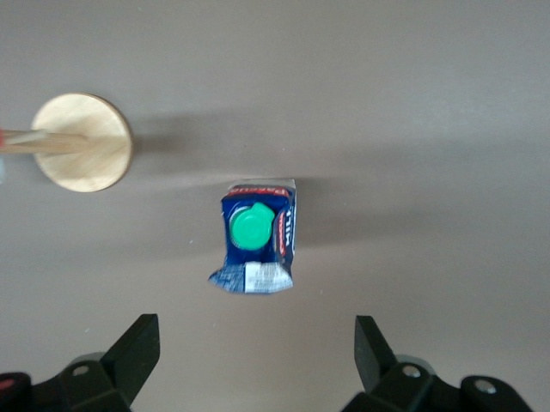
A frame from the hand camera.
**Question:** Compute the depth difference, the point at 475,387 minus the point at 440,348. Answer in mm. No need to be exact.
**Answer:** -393

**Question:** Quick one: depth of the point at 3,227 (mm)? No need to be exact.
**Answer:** 451

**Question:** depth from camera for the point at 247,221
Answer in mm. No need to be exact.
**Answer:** 251

